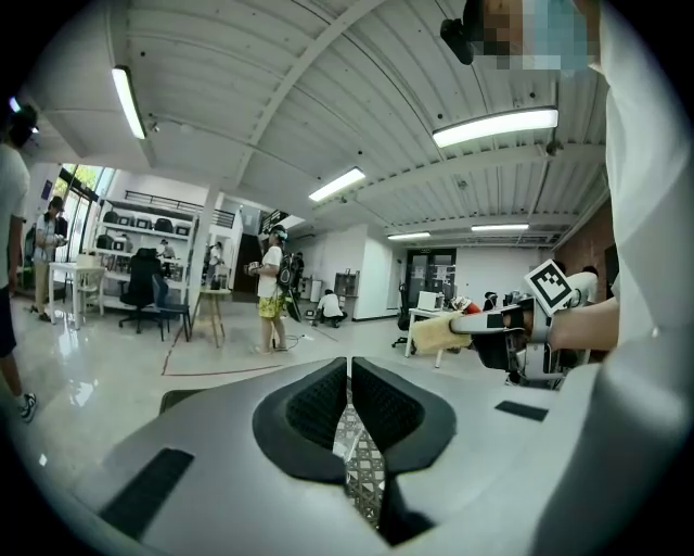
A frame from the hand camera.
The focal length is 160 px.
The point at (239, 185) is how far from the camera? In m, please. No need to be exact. 2.8
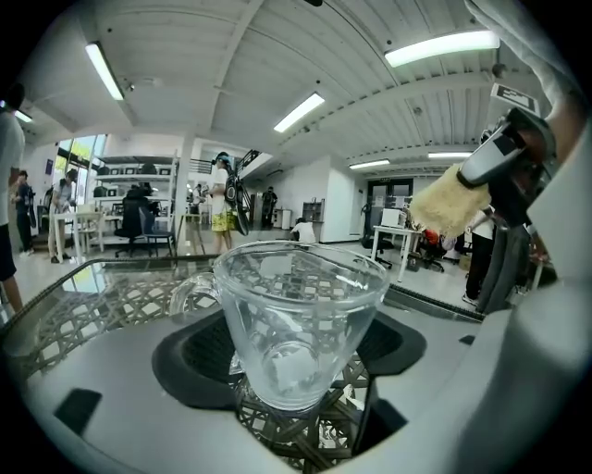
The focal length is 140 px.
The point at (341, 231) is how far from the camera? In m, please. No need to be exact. 4.6
